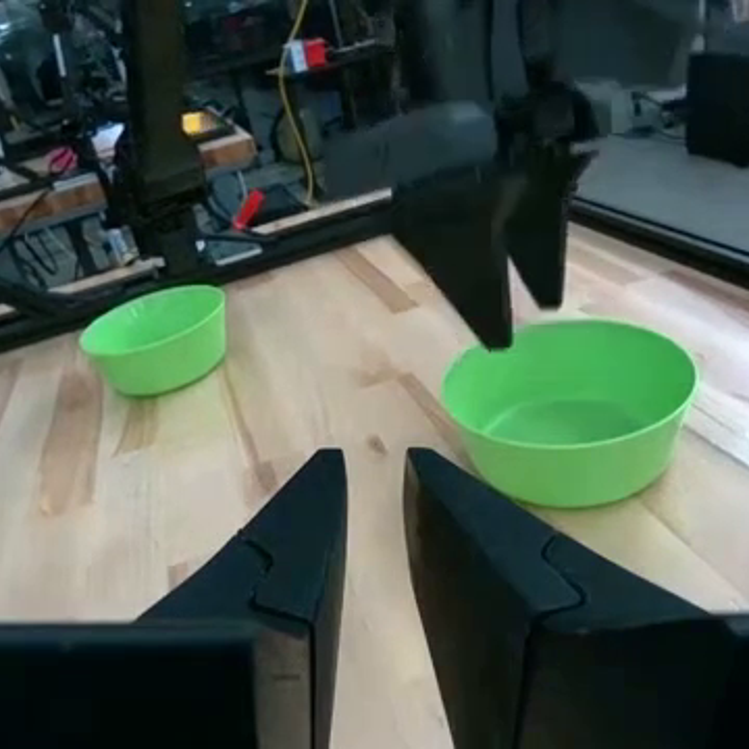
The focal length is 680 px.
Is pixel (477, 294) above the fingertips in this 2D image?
Yes.
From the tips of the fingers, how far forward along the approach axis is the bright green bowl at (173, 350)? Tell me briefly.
Close to 0.375 m.
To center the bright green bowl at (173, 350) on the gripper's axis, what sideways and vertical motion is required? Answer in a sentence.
Move the gripper 0.120 m to the left and 0.107 m down.
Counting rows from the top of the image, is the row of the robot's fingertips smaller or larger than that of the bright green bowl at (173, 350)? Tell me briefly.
The row number is larger for the robot's fingertips.
